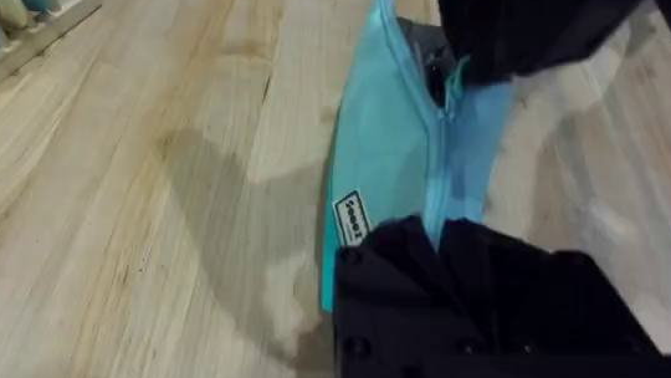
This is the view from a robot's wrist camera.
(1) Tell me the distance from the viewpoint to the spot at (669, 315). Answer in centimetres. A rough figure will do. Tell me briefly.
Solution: 28 cm or so.
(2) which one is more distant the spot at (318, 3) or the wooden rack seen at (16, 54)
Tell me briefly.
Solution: The spot at (318, 3) sits farther back.
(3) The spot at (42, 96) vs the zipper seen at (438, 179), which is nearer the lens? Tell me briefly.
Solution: The zipper seen at (438, 179) is in front.
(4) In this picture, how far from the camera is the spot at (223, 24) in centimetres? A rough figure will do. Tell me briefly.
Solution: Estimated at 39 cm.
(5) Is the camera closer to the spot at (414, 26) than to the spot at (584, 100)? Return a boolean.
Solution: true
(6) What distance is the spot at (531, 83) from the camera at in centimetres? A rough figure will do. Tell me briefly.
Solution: It's roughly 39 cm from the lens.
